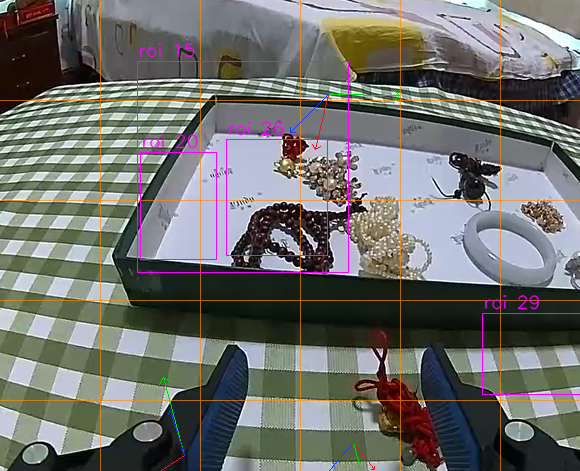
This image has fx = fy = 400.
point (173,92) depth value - 42.6 cm
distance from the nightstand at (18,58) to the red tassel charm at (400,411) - 219.7 cm
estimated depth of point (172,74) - 89.5 cm
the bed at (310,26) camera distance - 52.5 cm
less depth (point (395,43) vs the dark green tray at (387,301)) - the dark green tray at (387,301)
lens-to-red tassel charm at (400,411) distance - 14.4 cm
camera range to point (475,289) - 16.9 cm
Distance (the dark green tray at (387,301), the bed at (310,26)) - 48.3 cm
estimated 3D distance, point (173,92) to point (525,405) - 44.3 cm
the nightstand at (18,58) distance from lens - 151.1 cm
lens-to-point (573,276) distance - 22.3 cm
